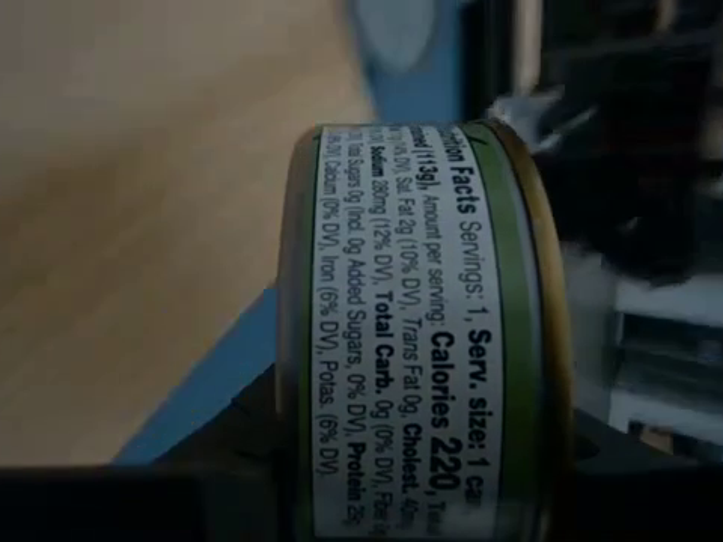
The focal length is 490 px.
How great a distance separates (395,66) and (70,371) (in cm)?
20.0

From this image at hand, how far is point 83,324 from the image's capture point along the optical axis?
0.11 m

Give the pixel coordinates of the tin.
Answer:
(411, 331)

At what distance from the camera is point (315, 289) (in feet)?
0.20

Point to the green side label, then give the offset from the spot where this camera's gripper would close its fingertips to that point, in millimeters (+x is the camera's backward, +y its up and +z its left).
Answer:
(414, 375), offset (49, 7, -2)

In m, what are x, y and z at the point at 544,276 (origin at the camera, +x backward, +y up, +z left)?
(-0.064, -0.001, -0.024)

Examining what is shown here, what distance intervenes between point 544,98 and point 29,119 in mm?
438

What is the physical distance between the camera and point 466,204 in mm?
68

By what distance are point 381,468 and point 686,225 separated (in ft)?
1.08

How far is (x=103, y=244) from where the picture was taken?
0.375 feet

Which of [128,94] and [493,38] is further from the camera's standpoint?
[493,38]

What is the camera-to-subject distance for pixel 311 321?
61 millimetres

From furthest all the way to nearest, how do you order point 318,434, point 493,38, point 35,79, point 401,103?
point 493,38 → point 401,103 → point 35,79 → point 318,434

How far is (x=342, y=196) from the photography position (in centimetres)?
6.8

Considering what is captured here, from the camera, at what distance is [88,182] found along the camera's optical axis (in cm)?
11.0

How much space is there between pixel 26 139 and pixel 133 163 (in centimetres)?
2.4

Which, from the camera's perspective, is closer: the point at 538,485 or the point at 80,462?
the point at 538,485

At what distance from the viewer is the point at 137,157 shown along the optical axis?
0.12m

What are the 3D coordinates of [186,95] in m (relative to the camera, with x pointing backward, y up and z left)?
(-0.128, 0.047, 0.047)
